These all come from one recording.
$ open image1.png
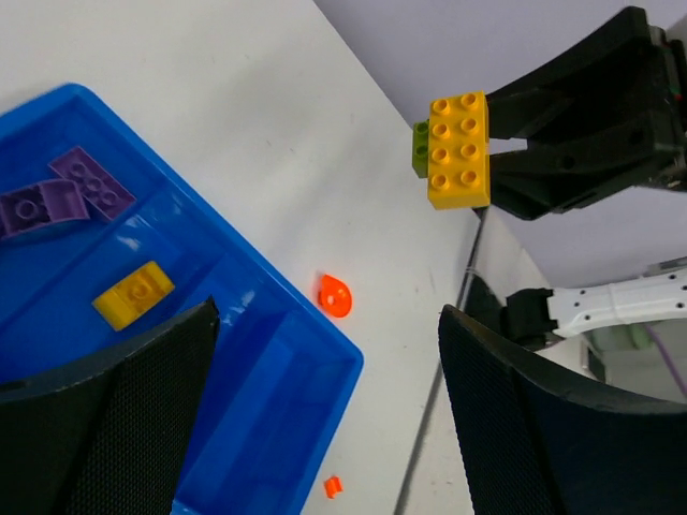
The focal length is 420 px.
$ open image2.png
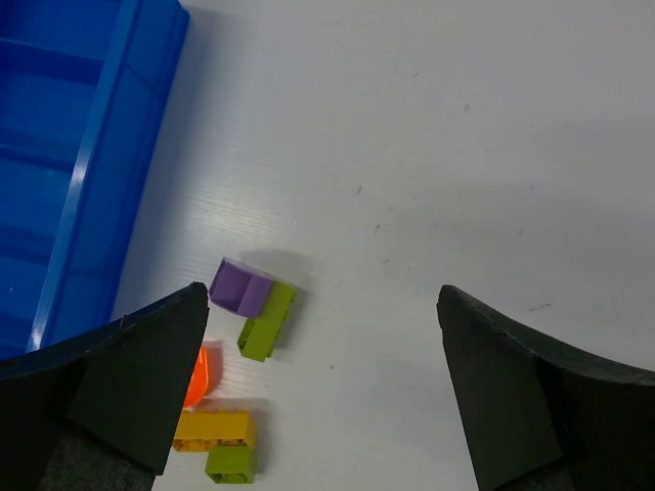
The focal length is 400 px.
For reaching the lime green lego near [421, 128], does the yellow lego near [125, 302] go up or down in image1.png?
Up.
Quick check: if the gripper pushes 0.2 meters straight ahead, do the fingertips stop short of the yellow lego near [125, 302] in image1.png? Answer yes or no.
No.
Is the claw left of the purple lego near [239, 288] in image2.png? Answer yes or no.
No.
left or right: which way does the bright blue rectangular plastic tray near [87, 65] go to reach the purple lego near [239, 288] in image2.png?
Right.
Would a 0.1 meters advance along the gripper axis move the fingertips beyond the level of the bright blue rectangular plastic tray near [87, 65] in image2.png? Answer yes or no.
No.
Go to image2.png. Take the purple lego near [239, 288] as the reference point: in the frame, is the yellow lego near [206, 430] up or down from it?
Down.
